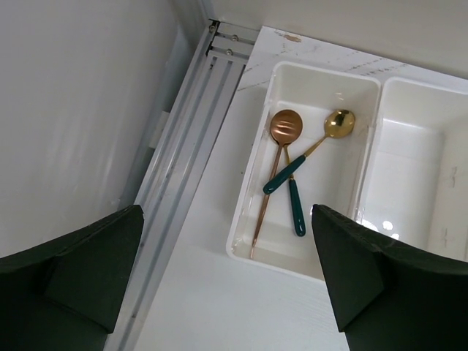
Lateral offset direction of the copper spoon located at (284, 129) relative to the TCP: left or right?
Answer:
right
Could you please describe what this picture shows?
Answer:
Two dark gripper fingers reach over what looks like an open drawer holding white trays, one of which contains metallic spoons, including one with a dark green handle.
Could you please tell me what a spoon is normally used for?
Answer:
Eating, stirring or serving food.
